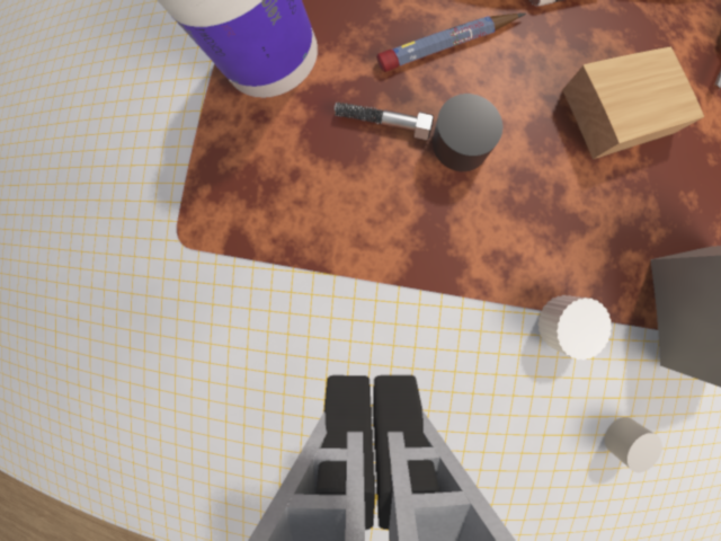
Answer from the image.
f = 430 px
Operator: Please report the distance between the lens and the cylinder at (466, 132). I need it in cm. A rough figure will do.
Robot: 18 centimeters.
Operator: What depth does the camera see the block at (631, 100) at (cm)? A rough figure will do.
Robot: 17 centimeters.
Operator: So how far away from us is the cap at (575, 326) in this picture (cm)? A rough figure will do.
Robot: 18 centimeters.
